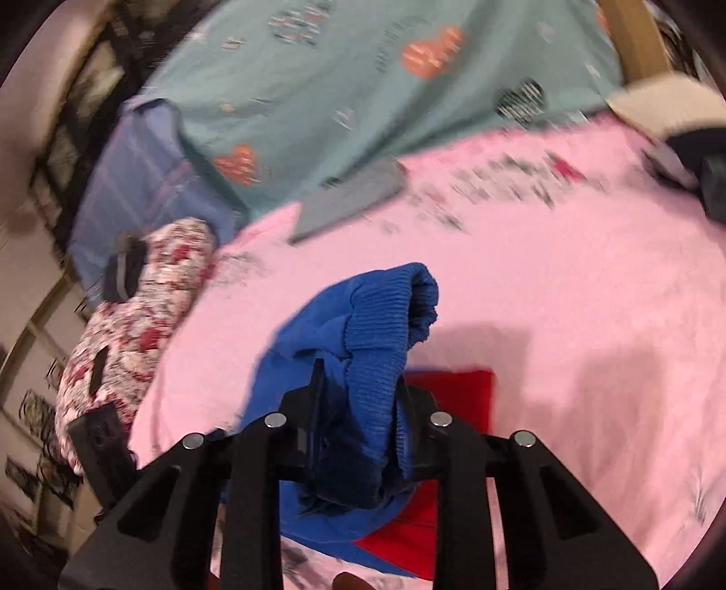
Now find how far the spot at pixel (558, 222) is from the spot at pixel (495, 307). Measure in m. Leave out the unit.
0.157
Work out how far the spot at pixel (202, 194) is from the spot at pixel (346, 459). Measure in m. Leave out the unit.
0.864
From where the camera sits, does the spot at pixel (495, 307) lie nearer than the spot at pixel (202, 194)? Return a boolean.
true
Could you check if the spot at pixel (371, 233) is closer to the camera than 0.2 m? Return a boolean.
false
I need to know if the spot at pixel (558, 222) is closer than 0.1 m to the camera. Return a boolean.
false
